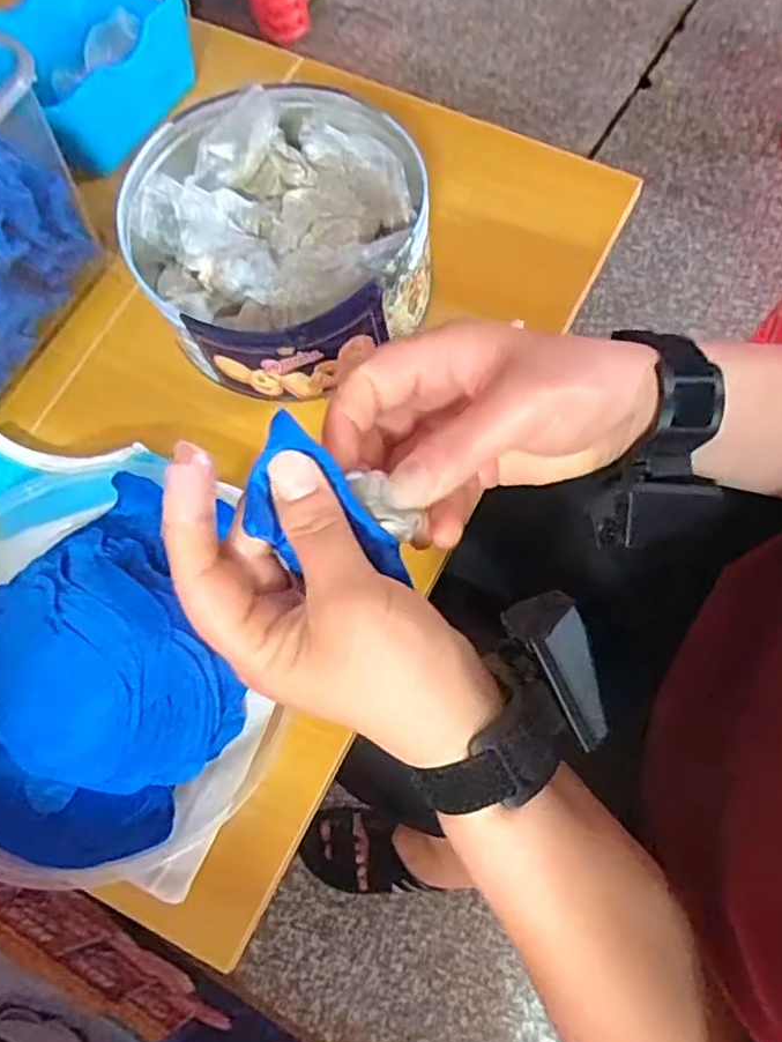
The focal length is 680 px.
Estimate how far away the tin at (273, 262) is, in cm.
45.4
